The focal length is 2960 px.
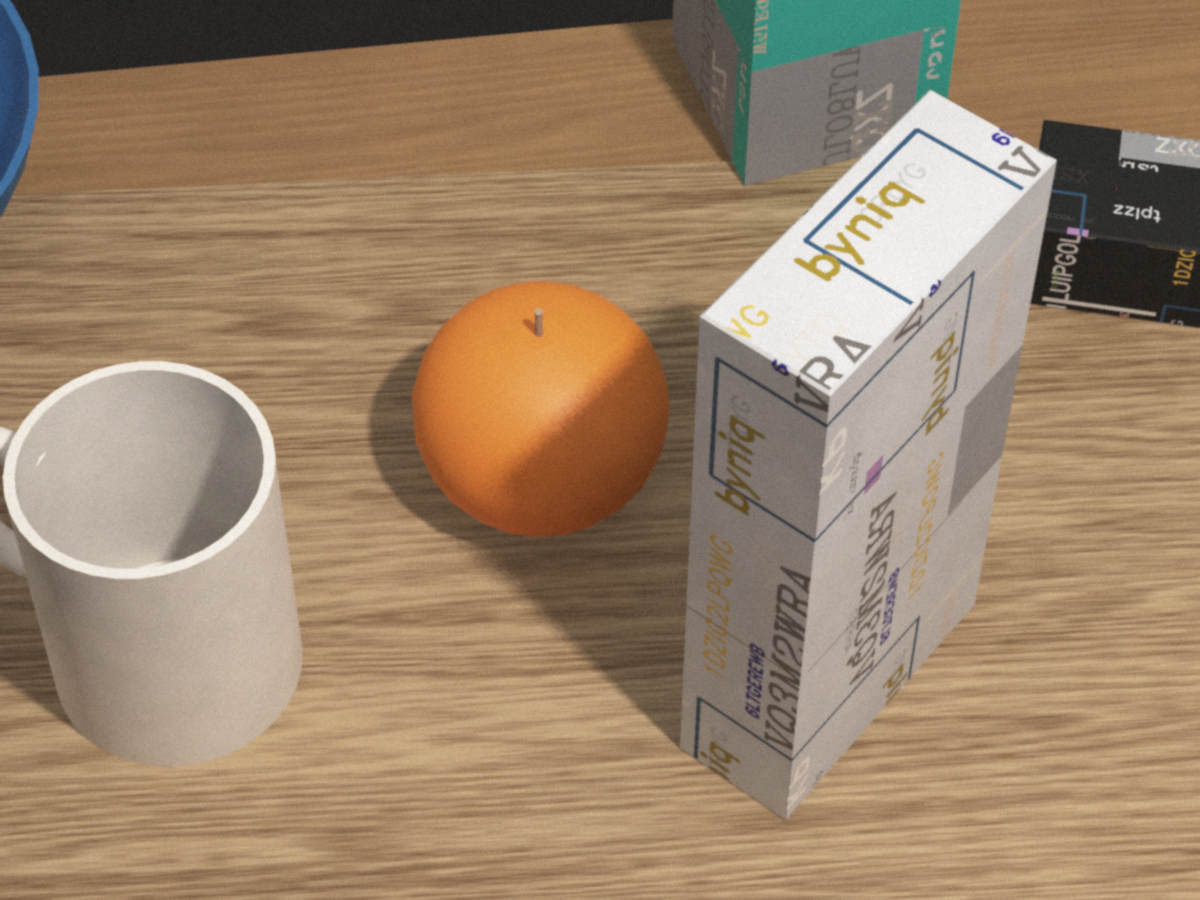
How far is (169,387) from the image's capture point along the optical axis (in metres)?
0.826

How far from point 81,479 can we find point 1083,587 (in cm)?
29.9

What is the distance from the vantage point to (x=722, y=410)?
0.722m

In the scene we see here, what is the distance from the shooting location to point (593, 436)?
33.63 inches

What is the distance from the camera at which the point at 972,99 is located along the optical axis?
1.016 meters

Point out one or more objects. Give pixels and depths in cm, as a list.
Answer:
- box (854, 445): 72.0 cm

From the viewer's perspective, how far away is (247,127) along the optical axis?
1.008 metres

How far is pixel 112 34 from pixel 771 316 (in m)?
1.597

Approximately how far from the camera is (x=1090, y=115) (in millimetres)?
1012

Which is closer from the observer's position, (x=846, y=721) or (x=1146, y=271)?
(x=846, y=721)

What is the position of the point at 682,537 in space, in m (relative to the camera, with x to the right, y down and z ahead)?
(0.025, 0.027, 0.903)

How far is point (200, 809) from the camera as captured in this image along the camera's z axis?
84.6cm

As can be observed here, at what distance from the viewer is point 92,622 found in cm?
79.8

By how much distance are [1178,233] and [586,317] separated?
0.647 ft

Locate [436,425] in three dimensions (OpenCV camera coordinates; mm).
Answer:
(-48, -7, 865)

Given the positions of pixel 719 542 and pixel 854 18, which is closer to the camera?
pixel 719 542

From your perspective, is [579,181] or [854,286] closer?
[854,286]

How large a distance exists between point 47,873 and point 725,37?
34.6 centimetres
